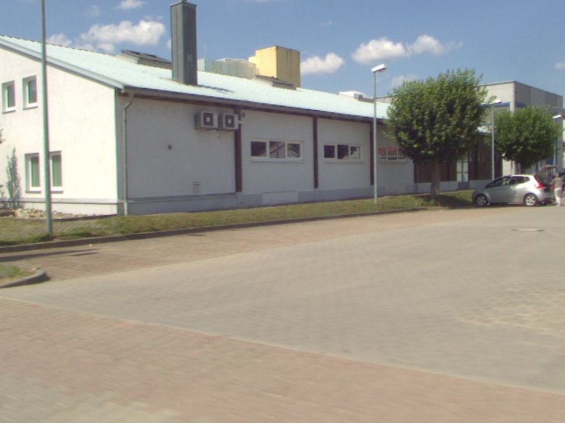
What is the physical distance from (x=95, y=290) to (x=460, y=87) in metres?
23.7

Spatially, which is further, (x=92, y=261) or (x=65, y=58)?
(x=65, y=58)

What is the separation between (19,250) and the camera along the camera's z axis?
12.3 metres

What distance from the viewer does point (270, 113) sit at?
23332 mm

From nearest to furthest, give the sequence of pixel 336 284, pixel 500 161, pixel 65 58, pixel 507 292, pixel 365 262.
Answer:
pixel 507 292 → pixel 336 284 → pixel 365 262 → pixel 65 58 → pixel 500 161

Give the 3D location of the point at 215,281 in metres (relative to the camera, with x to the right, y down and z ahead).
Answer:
(-0.92, 0.93, 8.02)

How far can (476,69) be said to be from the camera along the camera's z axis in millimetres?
26977

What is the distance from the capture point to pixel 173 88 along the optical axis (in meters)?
20.0

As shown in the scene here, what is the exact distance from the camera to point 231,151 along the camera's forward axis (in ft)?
71.2

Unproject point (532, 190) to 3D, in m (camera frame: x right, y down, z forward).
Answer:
(12.43, -1.03, 28.17)

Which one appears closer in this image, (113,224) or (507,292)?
(507,292)

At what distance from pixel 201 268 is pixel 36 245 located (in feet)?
17.3

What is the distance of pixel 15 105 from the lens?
23147 millimetres

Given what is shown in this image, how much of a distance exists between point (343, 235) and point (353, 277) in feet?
20.6

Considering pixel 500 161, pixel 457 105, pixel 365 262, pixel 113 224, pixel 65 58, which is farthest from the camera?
pixel 500 161

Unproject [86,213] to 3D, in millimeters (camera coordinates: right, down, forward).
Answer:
(-6300, 66, 18431)

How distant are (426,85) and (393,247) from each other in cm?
1985

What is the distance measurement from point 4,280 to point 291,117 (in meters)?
17.6

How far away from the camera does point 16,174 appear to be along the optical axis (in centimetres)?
2201

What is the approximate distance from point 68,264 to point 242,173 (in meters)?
12.5

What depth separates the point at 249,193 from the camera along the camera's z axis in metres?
22.5

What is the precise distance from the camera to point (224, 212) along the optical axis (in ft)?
61.2

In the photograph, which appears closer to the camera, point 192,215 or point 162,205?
point 192,215
